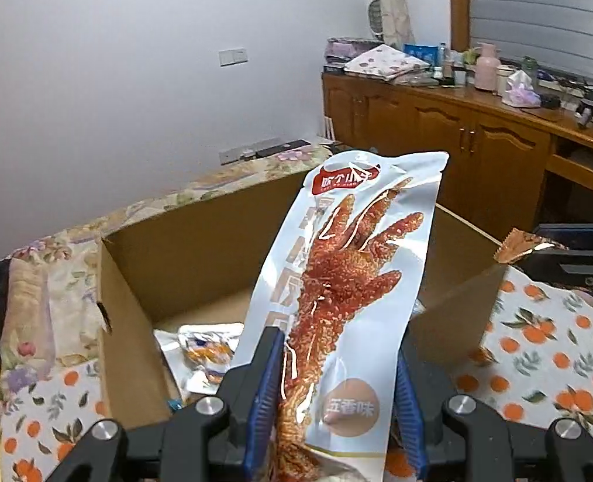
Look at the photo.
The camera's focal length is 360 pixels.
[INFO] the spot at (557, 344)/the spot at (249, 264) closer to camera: the spot at (557, 344)
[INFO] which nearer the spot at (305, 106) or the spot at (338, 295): the spot at (338, 295)
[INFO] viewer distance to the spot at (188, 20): 1.65 m
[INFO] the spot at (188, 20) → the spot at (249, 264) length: 1.83 m
